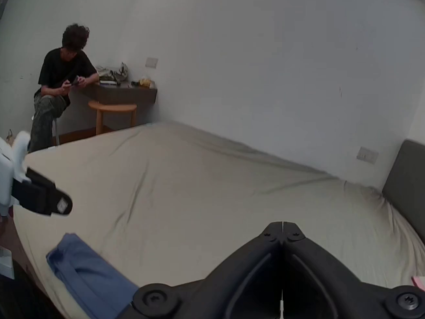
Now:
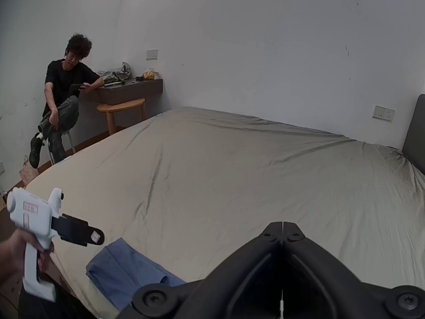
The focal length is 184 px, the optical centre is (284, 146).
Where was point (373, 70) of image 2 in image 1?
[362, 113]
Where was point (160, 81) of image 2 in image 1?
[155, 90]
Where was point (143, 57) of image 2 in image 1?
[142, 63]
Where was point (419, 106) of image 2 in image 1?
[403, 150]
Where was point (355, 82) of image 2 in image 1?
[344, 122]
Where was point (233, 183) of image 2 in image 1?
[217, 208]
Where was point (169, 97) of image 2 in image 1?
[161, 109]
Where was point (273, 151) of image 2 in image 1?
[257, 181]
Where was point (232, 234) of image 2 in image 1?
[214, 259]
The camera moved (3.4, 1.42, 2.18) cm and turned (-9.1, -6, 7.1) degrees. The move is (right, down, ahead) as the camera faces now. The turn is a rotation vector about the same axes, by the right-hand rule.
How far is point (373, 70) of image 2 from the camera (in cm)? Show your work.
In image 1: (362, 113)
Lens distortion: too large to triangulate
Estimated depth: about 119.8 cm
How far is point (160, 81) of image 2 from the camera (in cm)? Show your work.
In image 1: (155, 90)
Lens distortion: too large to triangulate
Estimated depth: about 145.5 cm
